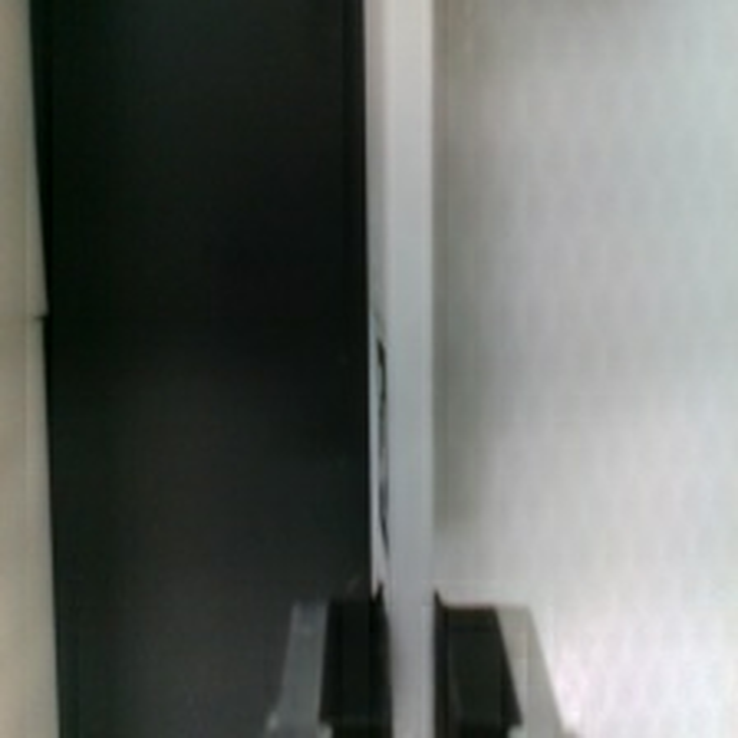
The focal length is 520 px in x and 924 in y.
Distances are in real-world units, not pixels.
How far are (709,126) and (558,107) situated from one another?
0.04m

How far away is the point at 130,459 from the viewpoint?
12.9 cm

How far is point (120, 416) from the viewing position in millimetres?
128

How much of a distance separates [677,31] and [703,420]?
0.06m

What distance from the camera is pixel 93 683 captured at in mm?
132

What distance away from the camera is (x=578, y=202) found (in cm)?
13.0

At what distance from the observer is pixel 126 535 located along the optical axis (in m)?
0.13

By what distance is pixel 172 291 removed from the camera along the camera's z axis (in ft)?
0.41

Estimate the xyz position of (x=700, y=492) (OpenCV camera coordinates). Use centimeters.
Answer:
(8.5, 1.9, 13.6)

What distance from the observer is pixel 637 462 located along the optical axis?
0.14 metres

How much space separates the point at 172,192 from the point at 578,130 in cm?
9.8

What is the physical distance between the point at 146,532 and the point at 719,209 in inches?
5.91

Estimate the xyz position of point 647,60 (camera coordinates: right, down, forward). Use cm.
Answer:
(6.6, -4.1, 12.7)

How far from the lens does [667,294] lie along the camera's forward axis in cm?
13.2

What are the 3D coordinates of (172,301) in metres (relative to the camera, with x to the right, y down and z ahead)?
(-0.049, -0.008, 0.126)

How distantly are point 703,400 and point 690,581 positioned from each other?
27mm

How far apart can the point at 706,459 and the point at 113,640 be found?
0.506 feet

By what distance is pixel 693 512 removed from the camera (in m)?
0.14
